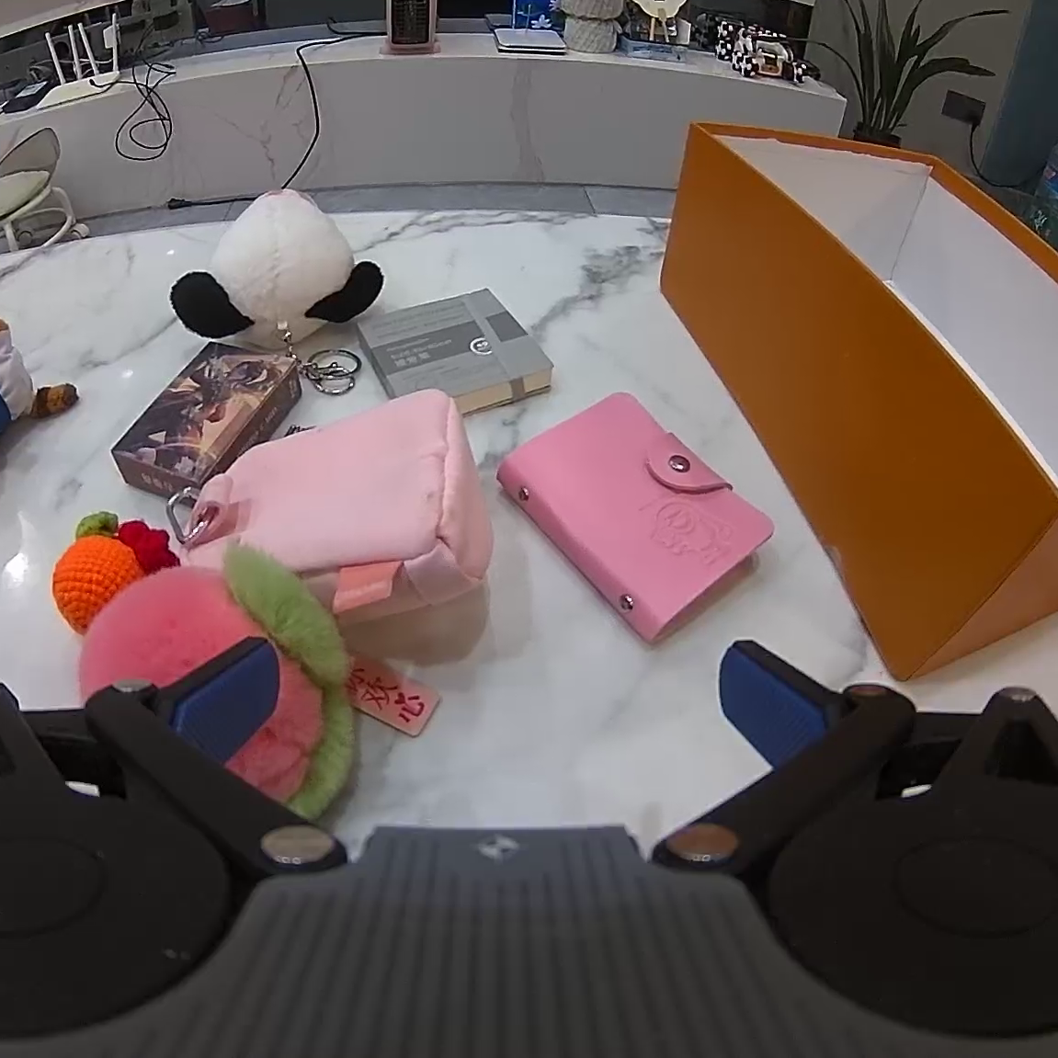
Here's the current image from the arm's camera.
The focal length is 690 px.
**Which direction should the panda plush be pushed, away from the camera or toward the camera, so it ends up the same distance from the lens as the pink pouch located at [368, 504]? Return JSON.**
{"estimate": "toward the camera"}

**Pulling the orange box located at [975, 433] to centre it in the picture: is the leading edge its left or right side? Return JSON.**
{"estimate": "left"}

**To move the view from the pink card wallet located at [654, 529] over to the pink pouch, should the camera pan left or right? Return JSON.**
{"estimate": "left"}

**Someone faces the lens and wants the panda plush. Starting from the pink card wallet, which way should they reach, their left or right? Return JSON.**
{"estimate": "right"}

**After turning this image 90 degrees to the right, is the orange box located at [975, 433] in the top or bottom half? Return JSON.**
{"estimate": "bottom"}

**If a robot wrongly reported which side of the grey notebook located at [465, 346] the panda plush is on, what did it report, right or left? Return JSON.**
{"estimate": "right"}

